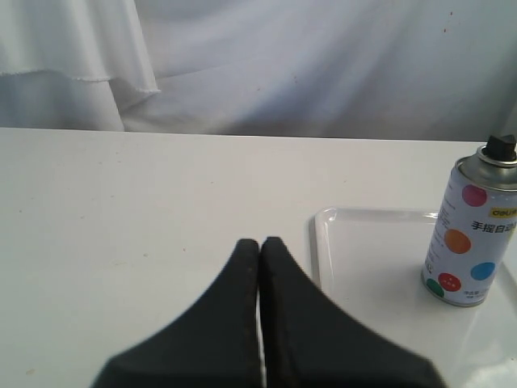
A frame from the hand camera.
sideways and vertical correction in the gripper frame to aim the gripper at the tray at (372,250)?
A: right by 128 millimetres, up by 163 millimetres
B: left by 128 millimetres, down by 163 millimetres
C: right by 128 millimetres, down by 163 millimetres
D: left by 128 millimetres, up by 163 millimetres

C

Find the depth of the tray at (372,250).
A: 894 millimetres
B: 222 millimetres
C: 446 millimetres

C

